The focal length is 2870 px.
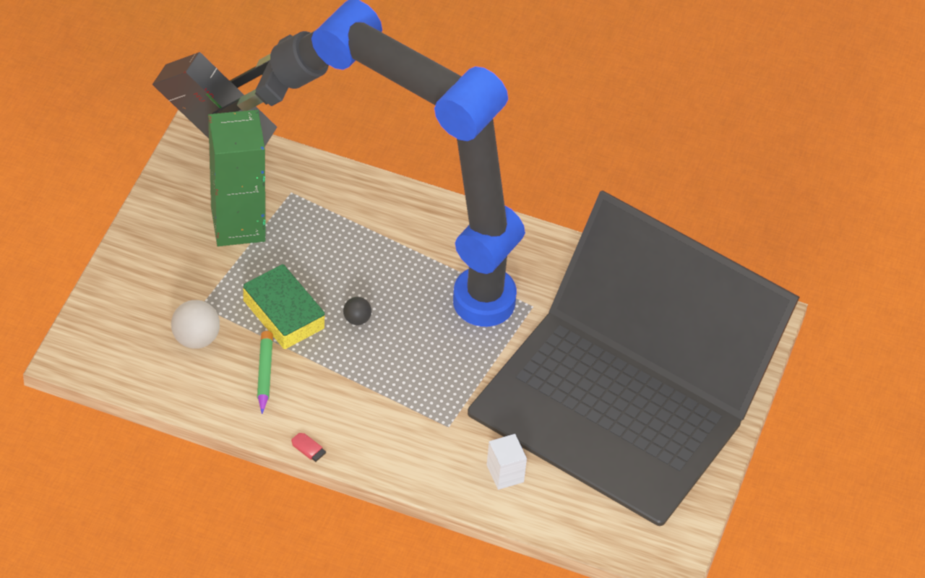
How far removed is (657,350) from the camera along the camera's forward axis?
3.931 metres

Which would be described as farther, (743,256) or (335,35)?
(743,256)

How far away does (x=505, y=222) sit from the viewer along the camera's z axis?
386.5cm

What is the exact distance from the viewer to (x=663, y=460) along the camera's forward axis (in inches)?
151.44

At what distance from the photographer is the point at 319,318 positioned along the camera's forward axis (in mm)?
3940

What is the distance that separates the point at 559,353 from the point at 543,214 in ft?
3.579

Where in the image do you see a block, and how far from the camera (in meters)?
[506,462], 3.779 meters

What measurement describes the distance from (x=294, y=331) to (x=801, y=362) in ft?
4.006

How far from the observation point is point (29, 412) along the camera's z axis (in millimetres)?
4701

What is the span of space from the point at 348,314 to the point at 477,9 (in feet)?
4.855

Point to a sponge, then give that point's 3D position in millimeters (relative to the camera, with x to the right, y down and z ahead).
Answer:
[283, 306], at (-246, 24, 3944)

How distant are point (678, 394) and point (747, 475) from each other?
0.816 metres

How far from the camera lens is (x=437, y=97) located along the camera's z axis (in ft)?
12.249

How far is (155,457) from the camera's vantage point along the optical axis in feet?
15.284

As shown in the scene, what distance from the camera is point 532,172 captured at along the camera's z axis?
5075mm

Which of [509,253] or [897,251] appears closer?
[509,253]

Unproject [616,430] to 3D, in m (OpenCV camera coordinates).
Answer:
(0.208, 0.192, 3.873)

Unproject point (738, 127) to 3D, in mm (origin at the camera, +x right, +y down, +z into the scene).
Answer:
(496, -291, 5165)

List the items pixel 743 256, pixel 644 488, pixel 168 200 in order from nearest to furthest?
pixel 644 488, pixel 168 200, pixel 743 256
